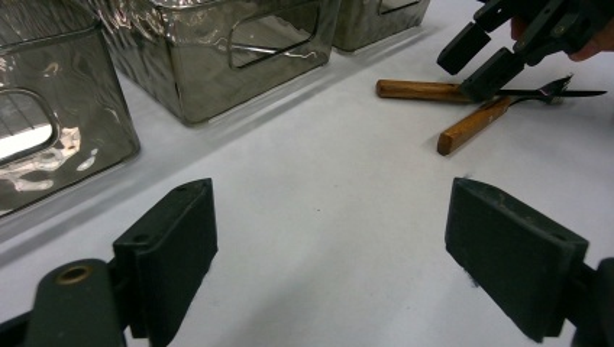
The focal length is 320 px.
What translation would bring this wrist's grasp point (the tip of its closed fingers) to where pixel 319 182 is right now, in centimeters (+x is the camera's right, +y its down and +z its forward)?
(-0.2, -0.2, 7.7)

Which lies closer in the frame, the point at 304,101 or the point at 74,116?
the point at 74,116

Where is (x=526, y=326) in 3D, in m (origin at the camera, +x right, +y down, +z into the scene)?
(0.050, 0.035, 0.071)

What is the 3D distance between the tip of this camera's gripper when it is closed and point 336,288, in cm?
5.8

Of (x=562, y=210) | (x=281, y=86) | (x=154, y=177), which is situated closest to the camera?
(x=154, y=177)

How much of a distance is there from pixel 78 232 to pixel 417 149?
207mm

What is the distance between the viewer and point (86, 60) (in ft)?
0.444

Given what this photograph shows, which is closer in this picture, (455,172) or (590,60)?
(455,172)

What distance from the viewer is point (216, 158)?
19.4cm

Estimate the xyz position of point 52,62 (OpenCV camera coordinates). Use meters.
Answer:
(-0.103, -0.045, 0.126)

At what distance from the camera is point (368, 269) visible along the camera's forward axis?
0.156 meters

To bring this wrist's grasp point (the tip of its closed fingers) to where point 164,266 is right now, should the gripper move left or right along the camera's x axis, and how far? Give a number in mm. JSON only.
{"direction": "left", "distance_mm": 39}

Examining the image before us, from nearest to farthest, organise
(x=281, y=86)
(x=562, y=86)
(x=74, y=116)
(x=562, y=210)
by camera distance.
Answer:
(x=74, y=116) → (x=562, y=210) → (x=281, y=86) → (x=562, y=86)

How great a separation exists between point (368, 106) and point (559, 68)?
9.99 inches

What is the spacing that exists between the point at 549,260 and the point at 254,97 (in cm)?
20.7

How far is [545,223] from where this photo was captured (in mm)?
69

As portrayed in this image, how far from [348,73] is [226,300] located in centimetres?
21.7

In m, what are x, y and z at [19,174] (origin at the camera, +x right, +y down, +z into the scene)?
(-0.131, 0.000, 0.142)

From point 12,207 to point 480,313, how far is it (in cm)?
22.7

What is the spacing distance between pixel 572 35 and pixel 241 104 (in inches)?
8.54

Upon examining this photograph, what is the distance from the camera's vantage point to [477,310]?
14.9 cm

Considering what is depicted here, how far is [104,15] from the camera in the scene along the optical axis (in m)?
0.205

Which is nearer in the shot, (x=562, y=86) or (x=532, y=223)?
(x=532, y=223)

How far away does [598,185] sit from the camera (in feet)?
0.721

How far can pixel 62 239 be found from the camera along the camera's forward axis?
0.148 metres

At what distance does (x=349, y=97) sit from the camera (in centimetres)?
25.6

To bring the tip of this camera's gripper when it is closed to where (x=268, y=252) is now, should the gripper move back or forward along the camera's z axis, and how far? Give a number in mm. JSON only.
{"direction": "forward", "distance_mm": 43}
